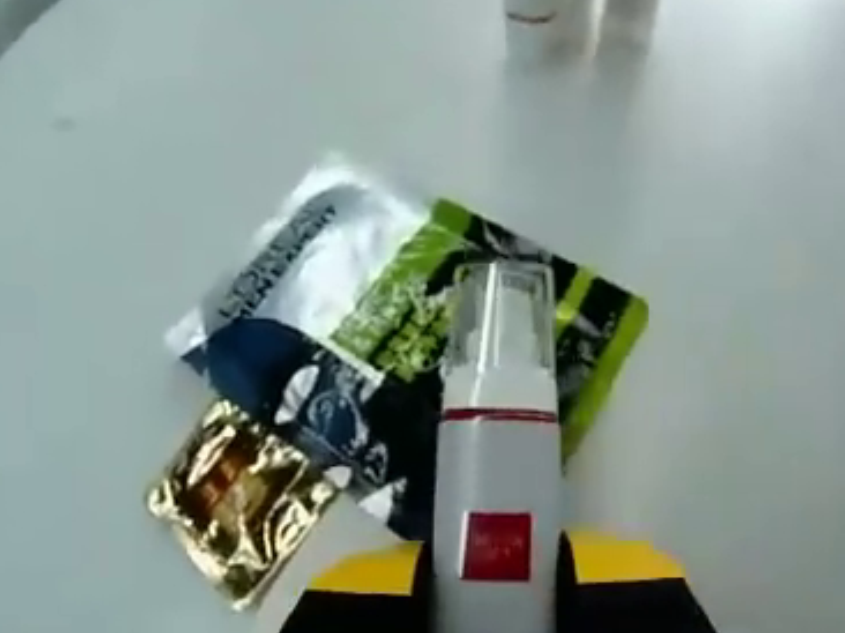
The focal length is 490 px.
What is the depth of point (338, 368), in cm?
17.1
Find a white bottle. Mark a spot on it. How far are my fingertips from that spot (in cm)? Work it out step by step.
Where the fingertips would meet: pixel (466, 521), depth ≈ 12.4 cm
White bottle: pixel (495, 527), depth ≈ 10.2 cm
Ahead = object depth - fingertip depth = 10.2 - 12.4 = -2.2 cm
Right of the fingertips ≈ 0.7 cm
Down from the fingertips ≈ -0.8 cm
Distance = sqrt(ahead^2 + right^2 + down^2) = sqrt((-2.2)^2 + 0.7^2 + (-0.8)^2) = 2.4 cm
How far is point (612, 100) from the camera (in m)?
0.226
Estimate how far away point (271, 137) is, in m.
0.227
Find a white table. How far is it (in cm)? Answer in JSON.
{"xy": [105, 227], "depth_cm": 21.4}
